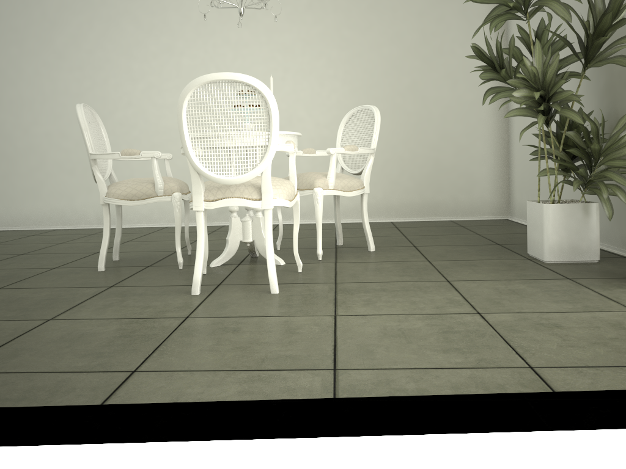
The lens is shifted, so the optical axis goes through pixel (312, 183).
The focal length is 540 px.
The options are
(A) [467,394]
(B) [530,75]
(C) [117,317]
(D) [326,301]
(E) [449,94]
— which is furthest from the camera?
(E) [449,94]

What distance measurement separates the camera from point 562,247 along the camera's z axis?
3.20 metres

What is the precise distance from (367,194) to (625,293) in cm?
178

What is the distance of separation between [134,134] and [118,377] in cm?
460

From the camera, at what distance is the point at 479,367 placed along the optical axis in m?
1.61

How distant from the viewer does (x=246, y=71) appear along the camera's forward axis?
5781 millimetres

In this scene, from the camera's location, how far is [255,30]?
5762 millimetres

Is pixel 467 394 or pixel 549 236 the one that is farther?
pixel 549 236

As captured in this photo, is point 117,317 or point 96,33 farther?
point 96,33

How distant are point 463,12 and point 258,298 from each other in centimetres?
431

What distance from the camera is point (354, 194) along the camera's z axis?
369 centimetres

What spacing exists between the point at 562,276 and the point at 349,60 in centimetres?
353

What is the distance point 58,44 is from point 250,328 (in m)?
5.01

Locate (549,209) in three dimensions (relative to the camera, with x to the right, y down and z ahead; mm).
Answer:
(1403, 152, 3196)

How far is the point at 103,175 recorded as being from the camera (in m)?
3.55

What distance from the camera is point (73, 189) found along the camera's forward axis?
19.4 ft

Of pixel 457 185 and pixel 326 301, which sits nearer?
pixel 326 301

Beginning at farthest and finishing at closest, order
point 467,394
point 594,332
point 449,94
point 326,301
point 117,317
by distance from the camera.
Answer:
point 449,94 → point 326,301 → point 117,317 → point 594,332 → point 467,394

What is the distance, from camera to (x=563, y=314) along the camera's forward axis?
7.05ft

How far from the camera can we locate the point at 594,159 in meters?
3.18

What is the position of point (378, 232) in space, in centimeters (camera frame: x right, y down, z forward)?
(59, 44, 484)

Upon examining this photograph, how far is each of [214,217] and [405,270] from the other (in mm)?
3182

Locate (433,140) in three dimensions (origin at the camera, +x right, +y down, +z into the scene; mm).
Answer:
(1273, -454, 5718)
